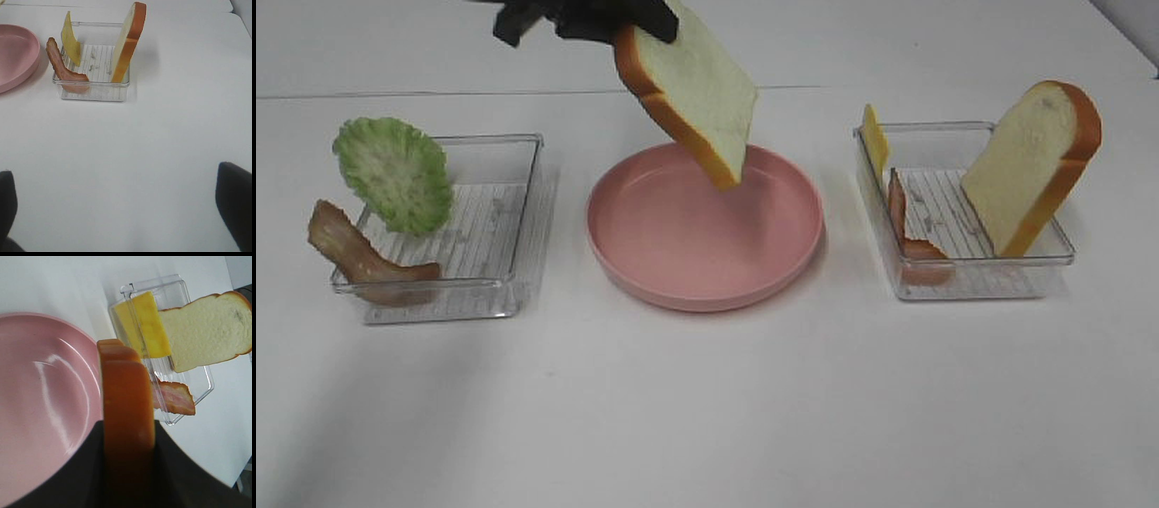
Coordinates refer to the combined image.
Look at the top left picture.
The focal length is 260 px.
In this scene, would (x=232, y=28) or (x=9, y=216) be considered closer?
(x=9, y=216)

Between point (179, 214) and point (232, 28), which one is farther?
point (232, 28)

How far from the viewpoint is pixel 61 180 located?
1.238 ft

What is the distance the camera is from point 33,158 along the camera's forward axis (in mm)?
397

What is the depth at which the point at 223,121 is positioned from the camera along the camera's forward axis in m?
0.460

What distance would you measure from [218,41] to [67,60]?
347mm

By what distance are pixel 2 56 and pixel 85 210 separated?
0.373 m

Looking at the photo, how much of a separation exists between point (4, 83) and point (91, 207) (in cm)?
26.8

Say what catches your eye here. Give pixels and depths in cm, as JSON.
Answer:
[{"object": "table", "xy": [154, 157], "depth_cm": 40.8}]

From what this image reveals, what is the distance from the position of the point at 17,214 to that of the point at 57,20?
1.562 ft

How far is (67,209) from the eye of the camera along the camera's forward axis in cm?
35.2

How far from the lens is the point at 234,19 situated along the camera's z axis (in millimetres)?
665

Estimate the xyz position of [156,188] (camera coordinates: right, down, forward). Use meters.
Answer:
(0.043, 0.088, 0.378)

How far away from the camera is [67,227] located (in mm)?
338

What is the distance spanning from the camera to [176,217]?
0.354 meters

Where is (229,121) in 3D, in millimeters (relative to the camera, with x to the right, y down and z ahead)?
(176, -8, 461)

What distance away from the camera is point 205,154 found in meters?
0.417

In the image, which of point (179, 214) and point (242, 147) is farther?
point (242, 147)
